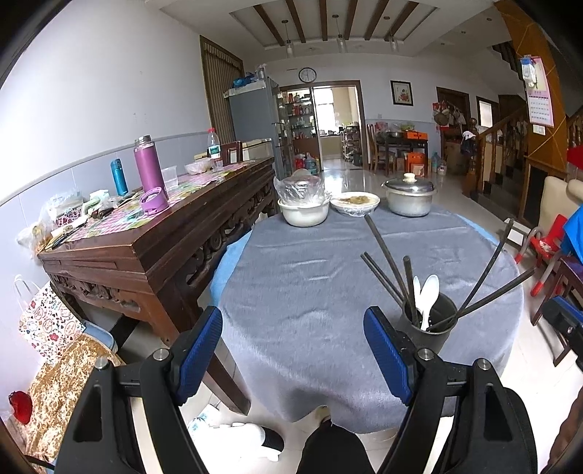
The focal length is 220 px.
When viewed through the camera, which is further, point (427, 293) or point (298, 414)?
point (298, 414)

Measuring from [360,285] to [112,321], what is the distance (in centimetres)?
148.8

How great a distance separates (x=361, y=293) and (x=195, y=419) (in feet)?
2.533

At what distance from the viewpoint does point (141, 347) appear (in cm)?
105.7

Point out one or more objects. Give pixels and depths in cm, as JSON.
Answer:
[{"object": "table", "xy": [291, 276], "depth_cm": 51.5}, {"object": "dark utensil holder", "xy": [431, 326], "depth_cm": 24.8}]

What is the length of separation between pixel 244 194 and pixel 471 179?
132.94 inches

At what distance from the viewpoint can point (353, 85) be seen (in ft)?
11.830

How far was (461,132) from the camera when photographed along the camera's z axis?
138.08 inches

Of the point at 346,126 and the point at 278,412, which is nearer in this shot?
the point at 278,412

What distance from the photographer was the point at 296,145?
14.681ft

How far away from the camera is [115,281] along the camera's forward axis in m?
0.383

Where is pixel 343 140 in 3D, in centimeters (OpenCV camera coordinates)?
(120.0, -253.3, 461.3)

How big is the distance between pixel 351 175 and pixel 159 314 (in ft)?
13.900

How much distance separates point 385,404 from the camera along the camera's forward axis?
0.769ft

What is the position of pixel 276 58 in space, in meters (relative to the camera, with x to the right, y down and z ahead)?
(-0.313, -3.932, 3.325)

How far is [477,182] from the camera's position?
2.289 meters

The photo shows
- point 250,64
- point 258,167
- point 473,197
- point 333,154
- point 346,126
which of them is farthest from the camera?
point 333,154

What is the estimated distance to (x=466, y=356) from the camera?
9.76 inches
